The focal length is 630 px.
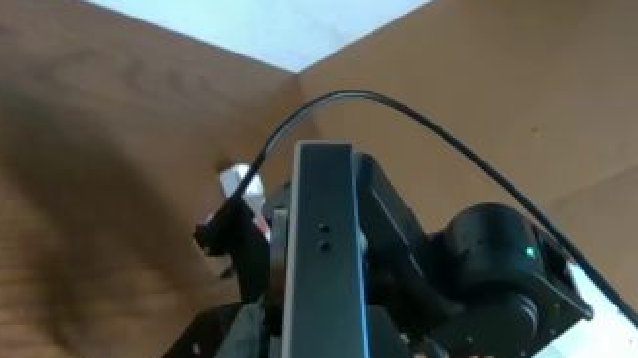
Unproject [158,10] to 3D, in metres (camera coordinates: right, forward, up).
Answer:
(-0.204, 0.790, 0.214)

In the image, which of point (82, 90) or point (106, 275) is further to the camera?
point (82, 90)

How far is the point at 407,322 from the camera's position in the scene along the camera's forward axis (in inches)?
14.22

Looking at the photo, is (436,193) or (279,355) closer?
(279,355)

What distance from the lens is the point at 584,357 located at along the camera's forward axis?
0.36 metres

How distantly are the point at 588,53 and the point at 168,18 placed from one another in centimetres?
68.5

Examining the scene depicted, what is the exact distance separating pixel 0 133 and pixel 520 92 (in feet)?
2.74

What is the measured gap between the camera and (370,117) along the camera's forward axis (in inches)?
46.49

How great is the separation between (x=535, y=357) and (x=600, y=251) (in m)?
0.74

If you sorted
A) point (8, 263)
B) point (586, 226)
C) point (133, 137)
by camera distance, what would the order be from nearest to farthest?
point (8, 263), point (133, 137), point (586, 226)

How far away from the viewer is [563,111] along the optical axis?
1.05 meters

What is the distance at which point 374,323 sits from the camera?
0.09 m

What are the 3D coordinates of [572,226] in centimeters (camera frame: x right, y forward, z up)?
(41.7, 103.9, -7.7)

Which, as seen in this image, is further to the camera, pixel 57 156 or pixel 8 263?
pixel 57 156

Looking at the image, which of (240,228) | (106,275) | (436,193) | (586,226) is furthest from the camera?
(436,193)

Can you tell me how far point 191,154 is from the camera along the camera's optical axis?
77.6 centimetres

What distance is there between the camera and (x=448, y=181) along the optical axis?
111.7 centimetres

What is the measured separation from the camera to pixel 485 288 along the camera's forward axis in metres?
0.34

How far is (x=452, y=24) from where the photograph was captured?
1.13m

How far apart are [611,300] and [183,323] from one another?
1.323ft

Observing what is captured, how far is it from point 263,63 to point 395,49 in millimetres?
251

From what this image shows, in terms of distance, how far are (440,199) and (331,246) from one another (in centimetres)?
105.1

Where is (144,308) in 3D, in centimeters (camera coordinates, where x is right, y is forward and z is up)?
(-15.8, 59.3, -11.6)
